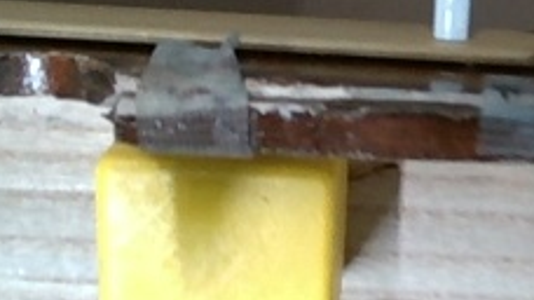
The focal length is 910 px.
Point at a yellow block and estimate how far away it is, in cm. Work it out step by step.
Location: (218, 249)
Edges: (98, 257), (339, 272)
Size in the image = sqrt((339 - 98)^2 + (272 - 257)^2) = 241 px
Physical size ≈ 5.0 cm
Distance = focal length * physical size / size in the image = 910 * 5.0 / 241 = 18.9 cm
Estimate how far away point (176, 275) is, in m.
0.190
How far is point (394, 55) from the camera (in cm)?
18.7
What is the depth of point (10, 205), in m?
0.240
